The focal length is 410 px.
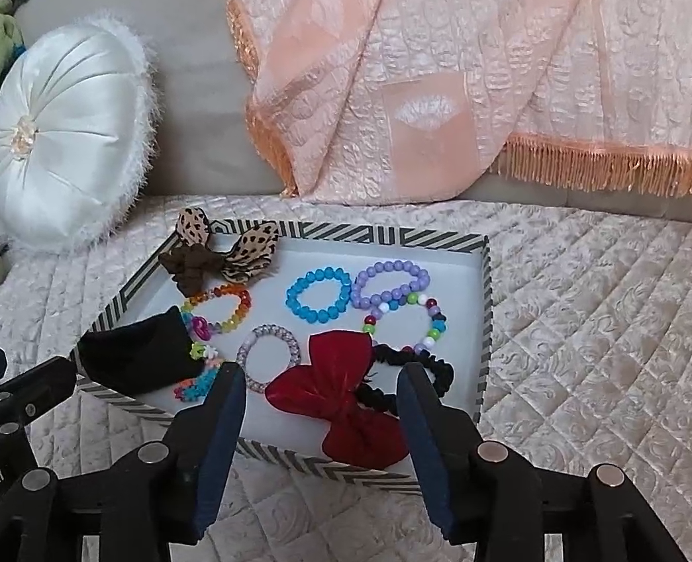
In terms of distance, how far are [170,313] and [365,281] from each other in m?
0.173

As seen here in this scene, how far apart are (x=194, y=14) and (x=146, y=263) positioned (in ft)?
1.204

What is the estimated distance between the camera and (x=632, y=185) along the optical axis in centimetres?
37.4

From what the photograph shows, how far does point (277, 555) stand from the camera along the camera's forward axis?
20.0 cm

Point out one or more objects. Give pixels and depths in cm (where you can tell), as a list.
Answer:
- red bow (343, 406): 25.6 cm
- black scrunchie (428, 374)
- blue bead bracelet (318, 294)
- black pouch (132, 354): 28.9 cm
- striped-rim tray (485, 304): 30.9 cm
- peach fringed blanket (544, 32): 32.1 cm

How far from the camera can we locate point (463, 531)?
68 mm

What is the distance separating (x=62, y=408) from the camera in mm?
296

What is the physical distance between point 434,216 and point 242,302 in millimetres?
235

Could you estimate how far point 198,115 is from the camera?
53.8cm

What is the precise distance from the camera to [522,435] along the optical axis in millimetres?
243

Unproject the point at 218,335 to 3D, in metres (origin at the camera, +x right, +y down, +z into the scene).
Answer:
(-0.111, 0.049, 0.343)

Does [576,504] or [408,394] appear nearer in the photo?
[576,504]

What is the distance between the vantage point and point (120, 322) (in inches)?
13.93

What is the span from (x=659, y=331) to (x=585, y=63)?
0.889 feet

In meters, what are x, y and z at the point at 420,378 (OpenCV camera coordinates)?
(0.021, 0.028, 0.113)

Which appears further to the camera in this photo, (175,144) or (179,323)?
(175,144)

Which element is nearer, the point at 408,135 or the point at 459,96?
the point at 459,96

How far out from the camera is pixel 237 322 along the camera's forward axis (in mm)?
350
